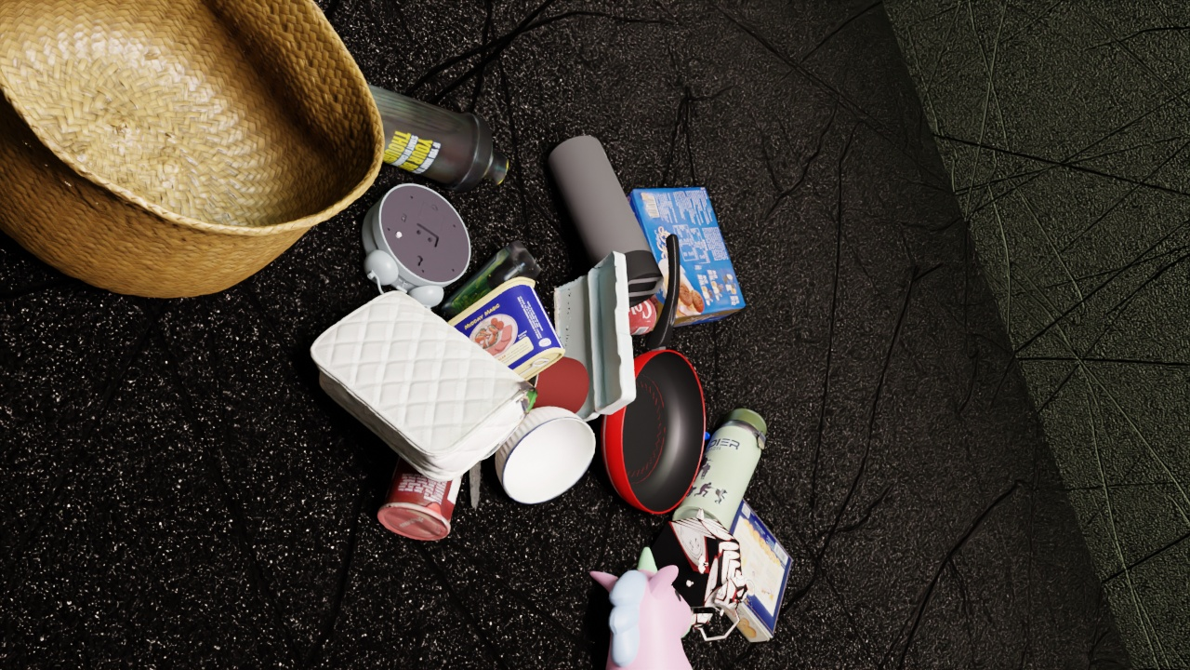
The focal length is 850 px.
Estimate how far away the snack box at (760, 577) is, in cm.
120.5
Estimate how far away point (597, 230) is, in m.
1.123
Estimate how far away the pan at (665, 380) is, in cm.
110.3
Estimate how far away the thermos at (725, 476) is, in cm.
121.6
